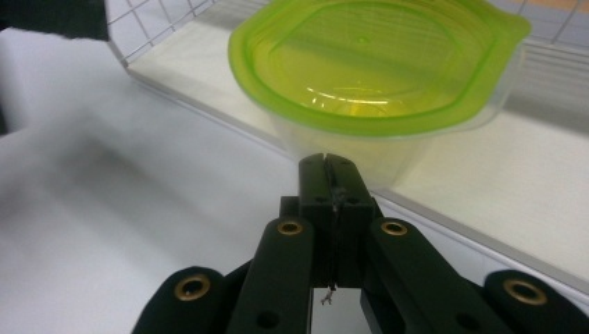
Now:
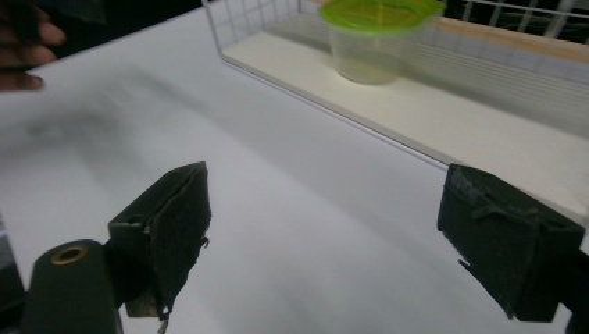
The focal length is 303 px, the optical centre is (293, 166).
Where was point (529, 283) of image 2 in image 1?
on the gripper
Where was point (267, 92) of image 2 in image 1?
[215, 138]
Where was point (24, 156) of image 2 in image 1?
out of view
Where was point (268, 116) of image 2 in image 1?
[224, 194]
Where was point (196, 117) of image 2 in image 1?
[94, 210]
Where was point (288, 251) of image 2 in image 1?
out of view
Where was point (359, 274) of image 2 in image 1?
out of view
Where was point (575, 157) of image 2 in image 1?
out of view
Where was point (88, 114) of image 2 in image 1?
out of view
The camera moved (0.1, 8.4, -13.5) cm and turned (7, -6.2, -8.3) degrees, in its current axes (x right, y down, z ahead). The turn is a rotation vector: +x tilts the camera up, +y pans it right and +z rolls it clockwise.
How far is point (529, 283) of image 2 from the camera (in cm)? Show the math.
Match in image 1: it moves with the camera, so can't triangulate
Estimated depth: about 6.0 cm
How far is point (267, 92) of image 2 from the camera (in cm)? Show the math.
Match in image 1: (215, 138)
Lens distortion: small
With the camera's turn undone = (215, 138) rotated by (-7, 6.2, 8.3) degrees = (251, 167)
Disparity in y = 167 - 92 = 75 px
Pixels from centre = 167 - 166 = 1 px
Depth = (focal length * move down - pixels from centre * move ahead) / disparity = (303 * 8.4 - 1 * (-13.5)) / 75 = (2545.2 - (-13.5)) / 75 = 2558.7 / 75 = 34.1 cm
